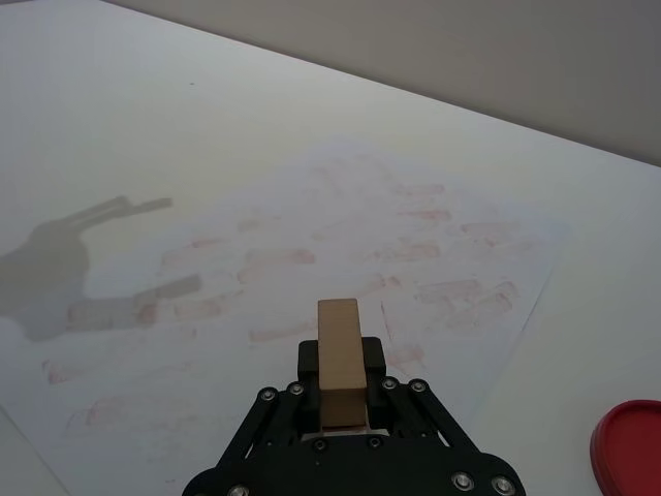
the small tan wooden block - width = 0.017 m.
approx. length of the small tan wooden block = 0.051 m.
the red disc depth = 0.164 m.
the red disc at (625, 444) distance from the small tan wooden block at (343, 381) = 0.119 m.
